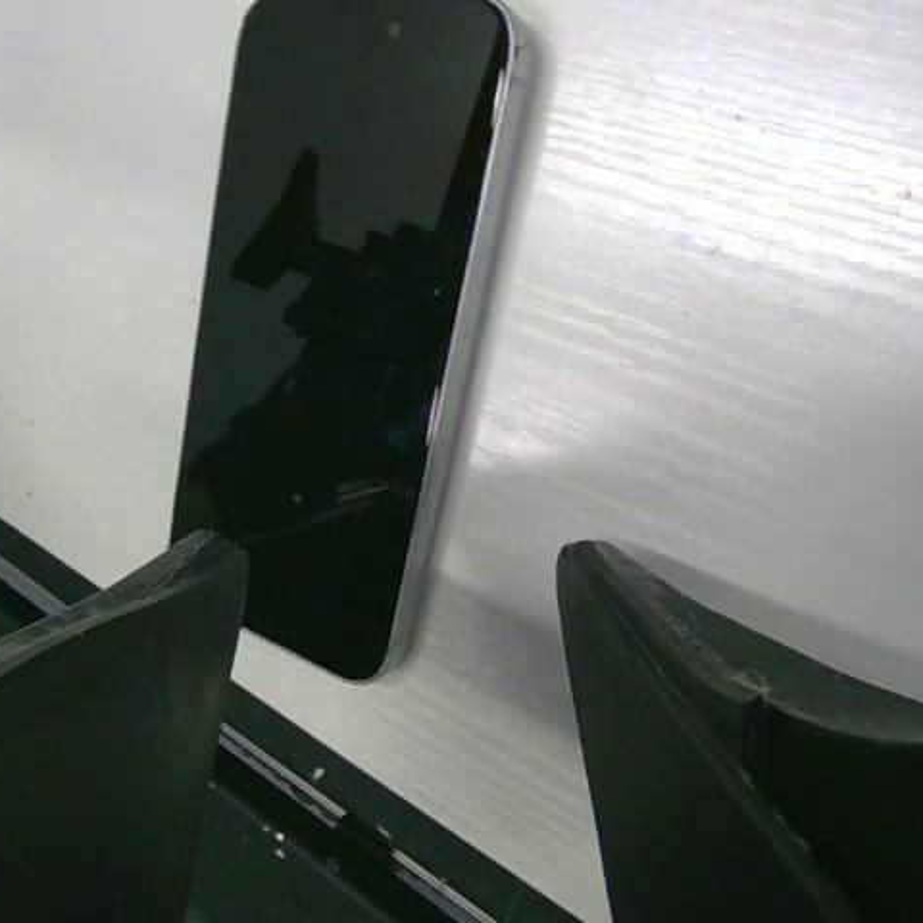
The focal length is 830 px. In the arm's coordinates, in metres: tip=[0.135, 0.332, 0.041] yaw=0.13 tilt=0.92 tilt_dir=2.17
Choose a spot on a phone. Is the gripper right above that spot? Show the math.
Phone: pixel (370, 104)
Where the gripper would land: (481, 531)
Gap right in the picture ≈ -0.024 m
Gap up in the picture ≈ 0.090 m
Picture right, in the arm's axes = (cos(yaw), sin(yaw)) = (cos(0.13), sin(0.13)) = (0.992, 0.130)
Picture up, in the arm's axes = (-sin(yaw), cos(yaw)) = (-0.130, 0.992)
Move = gap right × picture right + gap up × picture up = -0.024 × (0.992, 0.130) + 0.090 × (-0.130, 0.992) = (-0.036, 0.086) m
Target = tip + move = (0.135, 0.332) + (-0.036, 0.086) = (0.099, 0.418) m
Distance to move = √((-0.036)² + 0.086²) = 0.093 m
Lined up (within 0.02 m)? 0.093 ≥ 0.02, so no
